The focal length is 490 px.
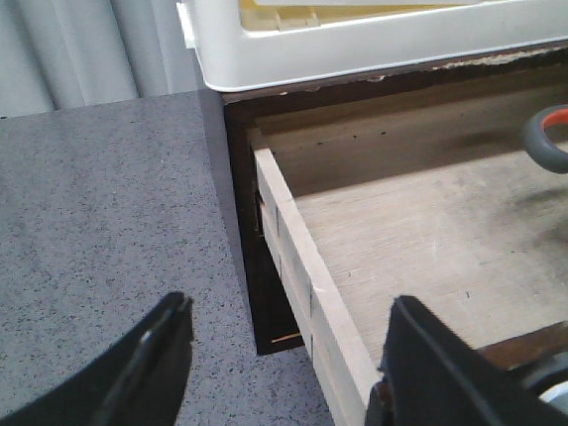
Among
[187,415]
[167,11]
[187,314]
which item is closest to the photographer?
[187,314]

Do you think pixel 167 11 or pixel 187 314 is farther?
pixel 167 11

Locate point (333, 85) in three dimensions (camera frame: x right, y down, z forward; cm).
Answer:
(2.6, -6.7, 25.3)

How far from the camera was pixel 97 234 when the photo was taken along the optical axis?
497 mm

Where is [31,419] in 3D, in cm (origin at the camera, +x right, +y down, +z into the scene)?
(-3.3, 2.7, 6.6)

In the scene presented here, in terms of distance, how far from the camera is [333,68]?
258 millimetres

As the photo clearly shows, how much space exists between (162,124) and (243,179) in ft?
1.435

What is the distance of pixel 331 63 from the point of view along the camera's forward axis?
0.256 metres

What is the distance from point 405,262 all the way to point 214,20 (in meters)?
0.163

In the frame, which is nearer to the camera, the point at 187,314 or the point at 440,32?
the point at 187,314

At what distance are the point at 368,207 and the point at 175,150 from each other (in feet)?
1.221

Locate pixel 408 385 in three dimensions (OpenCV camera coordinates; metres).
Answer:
(0.025, 0.034, 0.098)

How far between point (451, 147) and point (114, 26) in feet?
1.709

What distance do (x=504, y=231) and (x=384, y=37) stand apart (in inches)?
5.33

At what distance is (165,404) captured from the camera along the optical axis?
94mm

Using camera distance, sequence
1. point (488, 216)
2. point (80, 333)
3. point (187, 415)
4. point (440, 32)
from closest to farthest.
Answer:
point (440, 32), point (488, 216), point (187, 415), point (80, 333)

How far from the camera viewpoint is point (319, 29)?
0.800 feet

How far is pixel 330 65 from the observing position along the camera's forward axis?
0.256m

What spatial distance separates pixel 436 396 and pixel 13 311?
427 mm

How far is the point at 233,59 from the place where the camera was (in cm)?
24.2

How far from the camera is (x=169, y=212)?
1.699 ft

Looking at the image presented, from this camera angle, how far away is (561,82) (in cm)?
38.3

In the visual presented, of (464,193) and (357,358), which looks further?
(464,193)
